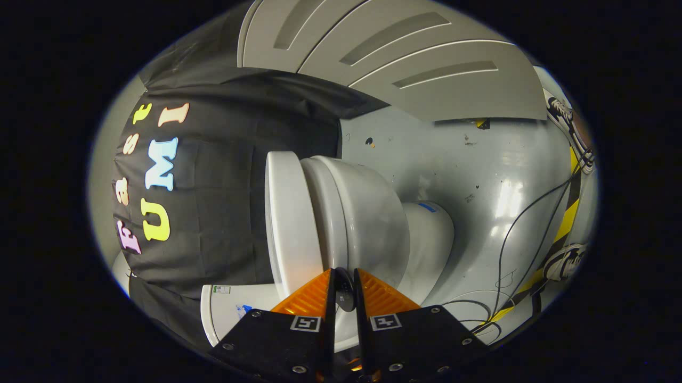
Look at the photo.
> distance camera the spot at <257, 163>
I need it in inches. Roughly is fine. Digits only.
39
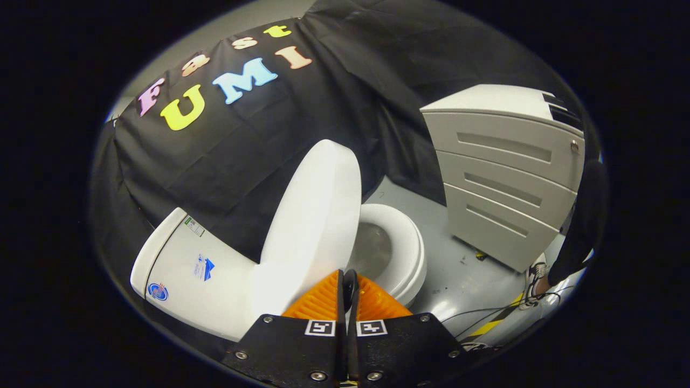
> distance camera the spot at <452, 108>
I need it in inches. Roughly is fine. Digits only.
10
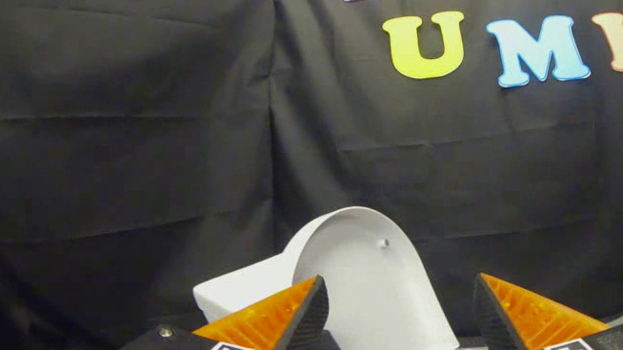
> distance camera the spot at <288, 29>
I need it in inches. Roughly is fine. Digits only.
49
